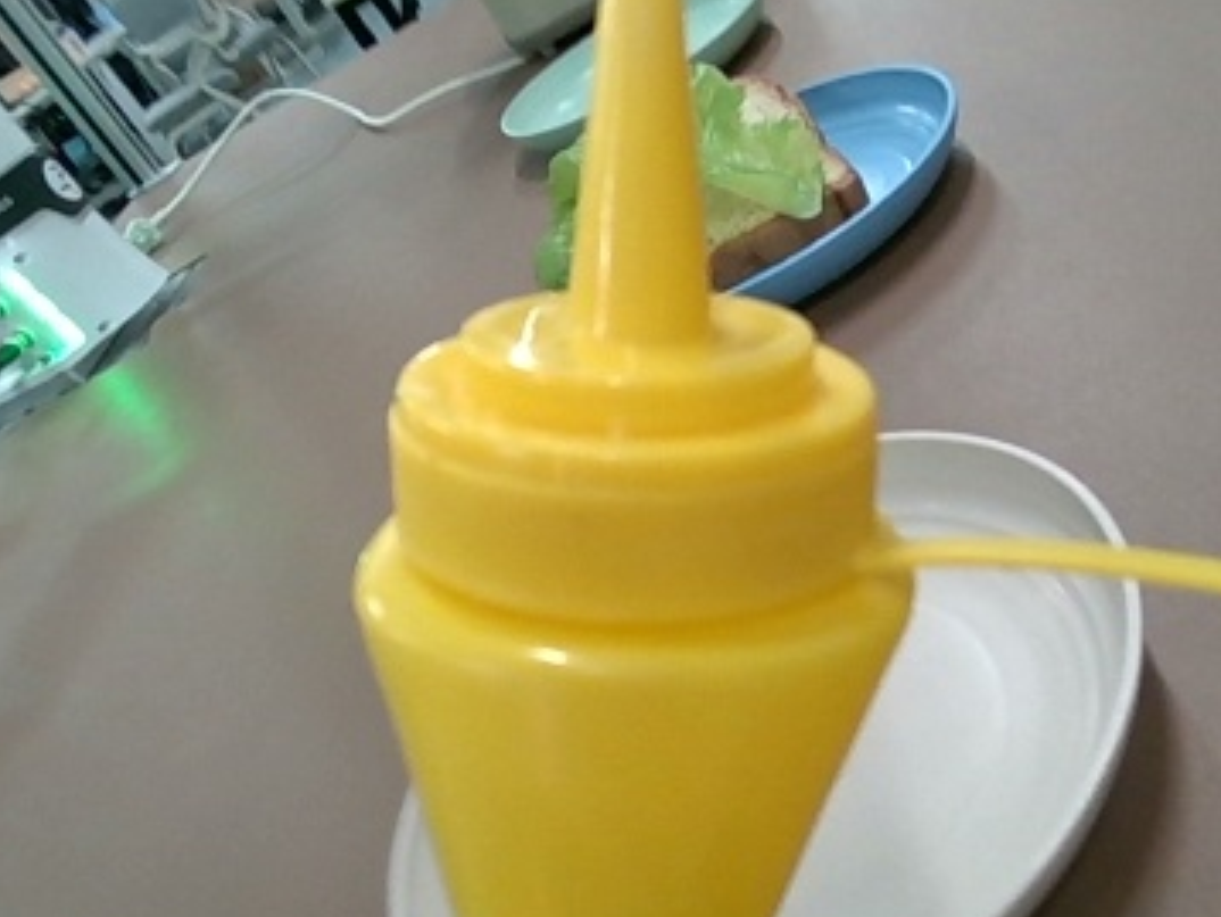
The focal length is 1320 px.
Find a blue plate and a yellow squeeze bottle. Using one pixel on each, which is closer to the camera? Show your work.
Blue plate: at (891, 117), depth ≈ 59.7 cm
Yellow squeeze bottle: at (636, 618), depth ≈ 8.9 cm
Comparison: 8.9 < 59.7
Answer: yellow squeeze bottle
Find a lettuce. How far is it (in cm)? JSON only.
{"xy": [755, 165], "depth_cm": 56.0}
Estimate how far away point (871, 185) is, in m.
0.569
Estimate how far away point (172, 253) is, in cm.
125.7
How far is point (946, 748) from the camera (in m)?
0.306
